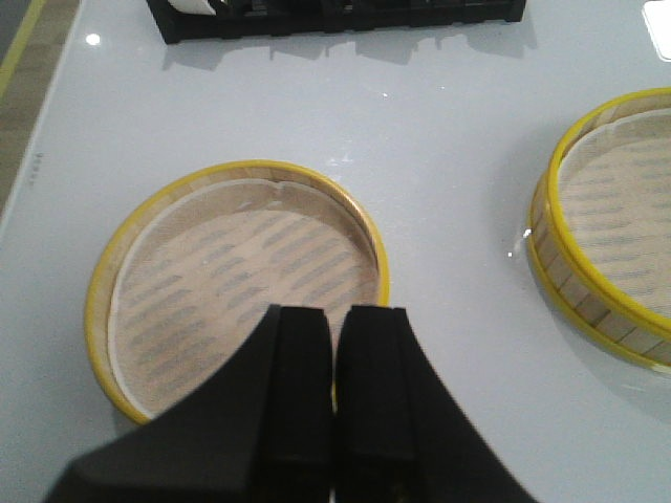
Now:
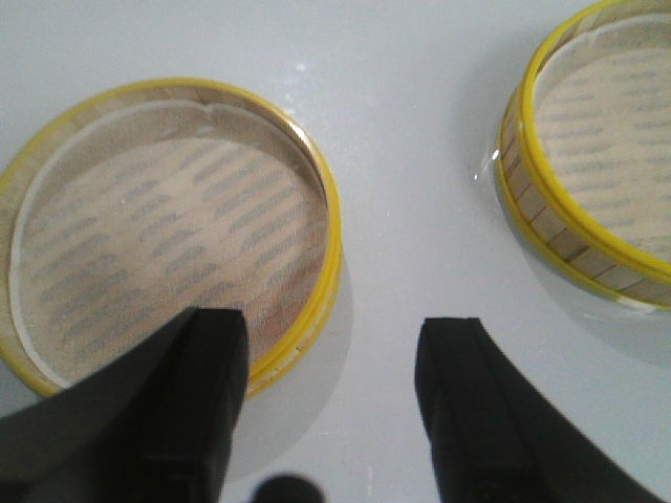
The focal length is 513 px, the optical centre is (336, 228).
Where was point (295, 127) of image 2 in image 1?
[352, 201]
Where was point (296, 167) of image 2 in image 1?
[350, 235]
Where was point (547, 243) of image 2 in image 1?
[574, 309]
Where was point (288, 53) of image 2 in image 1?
[344, 141]
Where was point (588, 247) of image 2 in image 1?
[610, 311]
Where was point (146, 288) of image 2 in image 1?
[220, 336]
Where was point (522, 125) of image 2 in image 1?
[549, 201]
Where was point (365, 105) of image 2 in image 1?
[410, 184]
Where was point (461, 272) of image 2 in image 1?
[497, 333]
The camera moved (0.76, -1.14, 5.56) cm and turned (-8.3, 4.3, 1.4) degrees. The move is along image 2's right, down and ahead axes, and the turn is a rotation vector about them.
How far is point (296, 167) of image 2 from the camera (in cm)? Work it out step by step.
Match in image 1: (350, 235)
Lens distortion: small
Without the rotation = (350, 235) rotated by (8.3, -4.3, -1.4) degrees = (311, 160)
Shift in x = 311 - 296 = 15 px
Pixels from centre = 311 - 336 = -25 px
Depth = (focal length × move right - pixels from centre × move ahead) / shift = (513 × 0.76 - (-25) × 5.56) / 15 = (389.88 - (-139)) / 15 = 528.88 / 15 = 35.3 cm
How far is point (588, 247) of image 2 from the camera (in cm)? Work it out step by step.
Match in image 1: (610, 311)
Lens distortion: small
Without the rotation = (610, 311) rotated by (8.3, -4.3, -1.4) degrees = (560, 228)
Shift in x = 560 - 588 = -28 px
Pixels from centre = 560 - 336 = 224 px
Depth = (focal length × move right - pixels from centre × move ahead) / shift = (513 × 0.76 - 224 × 5.56) / (-28) = (389.88 - 1245.44) / (-28) = -855.56 / (-28) = 30.6 cm
